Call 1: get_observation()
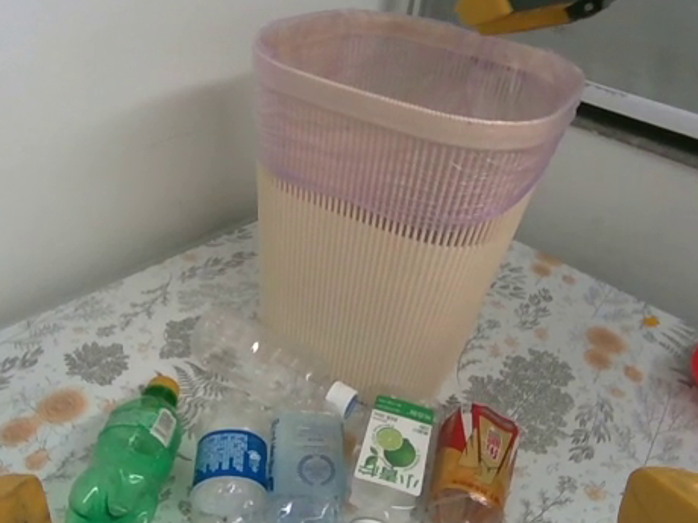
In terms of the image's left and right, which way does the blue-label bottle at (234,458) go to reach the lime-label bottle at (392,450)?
right
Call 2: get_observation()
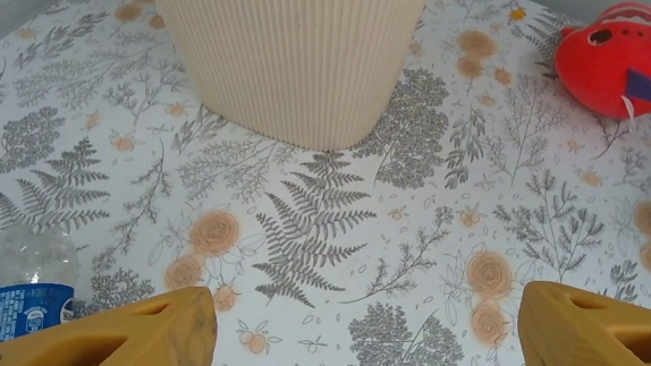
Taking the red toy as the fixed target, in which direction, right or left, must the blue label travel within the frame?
right
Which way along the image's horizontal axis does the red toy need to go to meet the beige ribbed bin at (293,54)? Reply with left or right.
left
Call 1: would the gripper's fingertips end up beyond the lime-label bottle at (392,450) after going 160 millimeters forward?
nope
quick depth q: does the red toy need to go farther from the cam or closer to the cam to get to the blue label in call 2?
closer
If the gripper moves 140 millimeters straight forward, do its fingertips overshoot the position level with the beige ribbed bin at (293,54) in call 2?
nope
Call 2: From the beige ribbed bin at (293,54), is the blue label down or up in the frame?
down
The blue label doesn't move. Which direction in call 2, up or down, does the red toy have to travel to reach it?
down
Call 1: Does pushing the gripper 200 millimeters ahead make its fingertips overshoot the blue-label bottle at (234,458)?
nope
